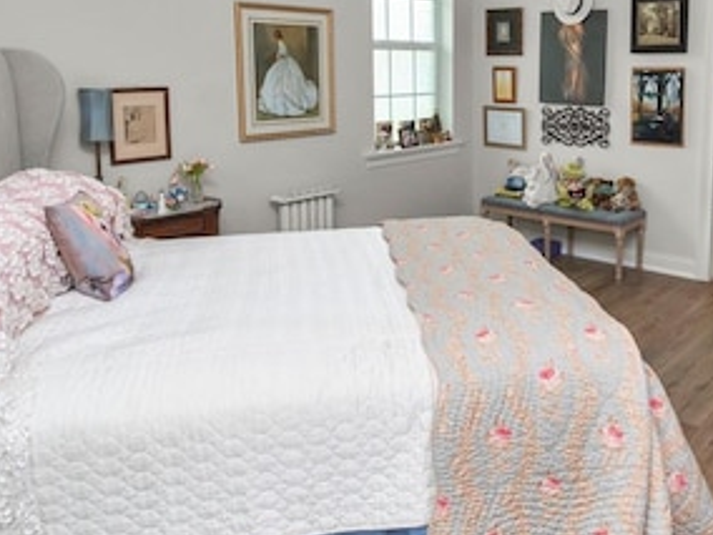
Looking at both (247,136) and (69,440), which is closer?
(69,440)

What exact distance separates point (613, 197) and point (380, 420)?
3152 millimetres

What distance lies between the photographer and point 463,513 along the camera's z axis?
1708mm

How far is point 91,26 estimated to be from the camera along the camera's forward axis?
10.3 feet

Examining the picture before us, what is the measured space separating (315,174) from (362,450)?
2698 millimetres

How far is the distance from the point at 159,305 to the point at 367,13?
2700 millimetres

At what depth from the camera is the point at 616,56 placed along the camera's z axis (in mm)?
4144

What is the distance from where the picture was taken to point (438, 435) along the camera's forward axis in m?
1.66

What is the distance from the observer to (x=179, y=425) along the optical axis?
165 cm

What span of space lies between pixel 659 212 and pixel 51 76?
138 inches

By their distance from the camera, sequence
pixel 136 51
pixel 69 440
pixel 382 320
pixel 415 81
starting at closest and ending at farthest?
pixel 69 440
pixel 382 320
pixel 136 51
pixel 415 81

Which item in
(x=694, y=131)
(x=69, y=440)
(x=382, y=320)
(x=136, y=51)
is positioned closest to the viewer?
(x=69, y=440)

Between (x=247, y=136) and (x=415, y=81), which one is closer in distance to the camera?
(x=247, y=136)

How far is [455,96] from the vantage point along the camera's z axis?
4.86 metres

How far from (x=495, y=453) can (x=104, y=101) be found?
235 centimetres

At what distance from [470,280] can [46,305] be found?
1245mm

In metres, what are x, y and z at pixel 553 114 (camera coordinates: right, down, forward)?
(1.41, -1.09, 4.57)

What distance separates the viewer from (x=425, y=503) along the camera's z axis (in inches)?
66.9

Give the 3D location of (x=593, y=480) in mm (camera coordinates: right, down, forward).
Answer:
(598, 523, 1705)

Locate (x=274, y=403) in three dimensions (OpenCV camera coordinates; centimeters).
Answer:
(-16, 29, 167)

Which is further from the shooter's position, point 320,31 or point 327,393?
point 320,31

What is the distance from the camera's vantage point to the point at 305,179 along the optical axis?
163 inches

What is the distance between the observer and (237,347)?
184cm
